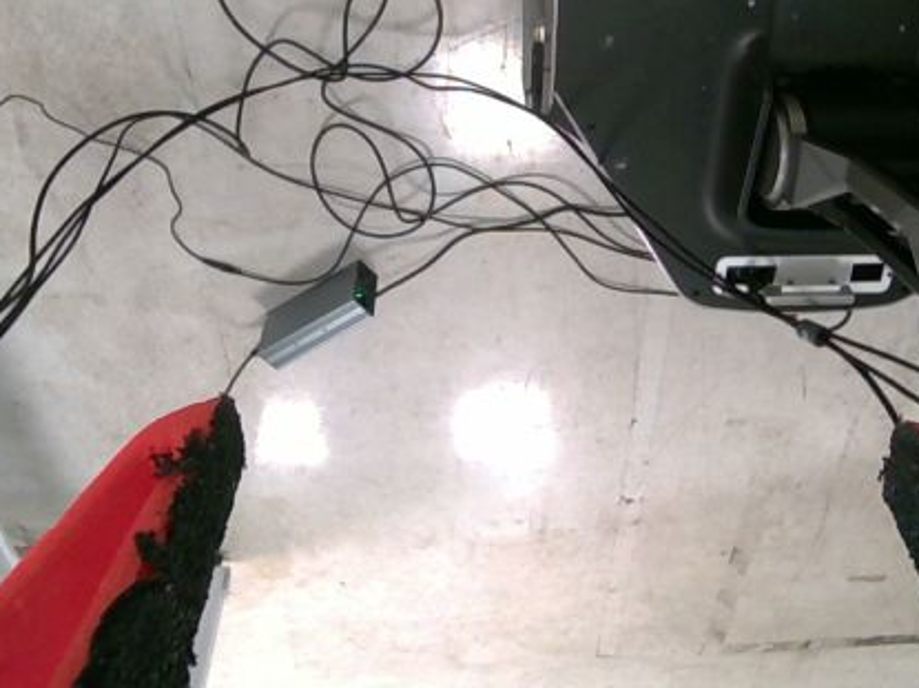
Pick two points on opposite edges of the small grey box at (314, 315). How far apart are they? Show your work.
Real size ≈ 22.2 cm
Opposite edges: (257, 349), (376, 280)
Size in the image = √((376 − 257)² + (349 − 280)²) = 138 px
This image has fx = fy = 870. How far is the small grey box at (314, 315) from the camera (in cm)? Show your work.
Depth = focal length × real size ÷ size in the image = 870 × 22.2 ÷ 138 = 140.0 cm
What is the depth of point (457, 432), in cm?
168.5
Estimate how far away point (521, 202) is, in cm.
135.1
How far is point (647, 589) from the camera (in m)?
2.06
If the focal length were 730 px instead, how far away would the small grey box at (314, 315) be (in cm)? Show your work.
Depth = focal length × real size ÷ size in the image = 730 × 22.2 ÷ 138 = 117.4 cm
